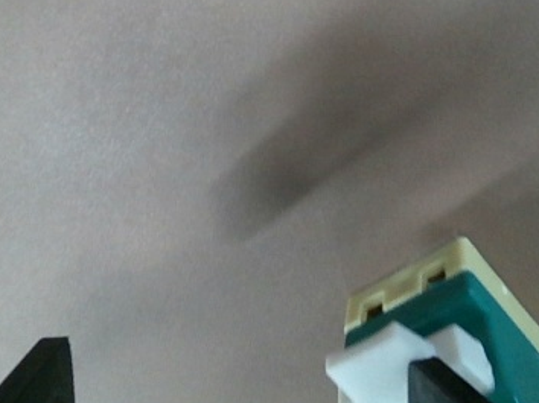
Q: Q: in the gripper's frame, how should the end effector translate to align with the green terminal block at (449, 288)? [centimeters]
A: Right 5.5cm, then up 1.7cm.
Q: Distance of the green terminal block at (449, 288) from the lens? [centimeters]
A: Approx. 15.9cm.
